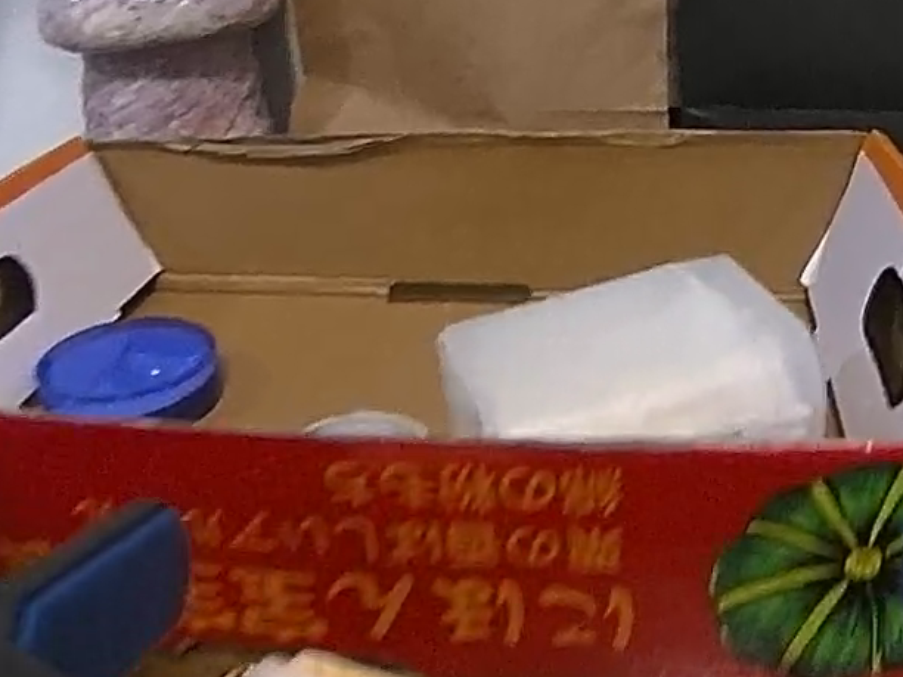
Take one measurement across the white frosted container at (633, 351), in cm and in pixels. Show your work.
Real size: about 9.4 cm
Edges: (438, 349), (816, 349)
Size in pixels = 816 - 438 = 378 px
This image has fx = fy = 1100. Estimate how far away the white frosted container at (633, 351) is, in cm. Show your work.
Depth = focal length * real size / size in pixels = 1100 * 9.4 / 378 = 27.4 cm
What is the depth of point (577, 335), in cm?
27.0
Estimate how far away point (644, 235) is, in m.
0.426
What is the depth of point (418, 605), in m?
0.225
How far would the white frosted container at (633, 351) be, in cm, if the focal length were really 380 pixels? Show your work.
Depth = focal length * real size / size in pixels = 380 * 9.4 / 378 = 9.4 cm
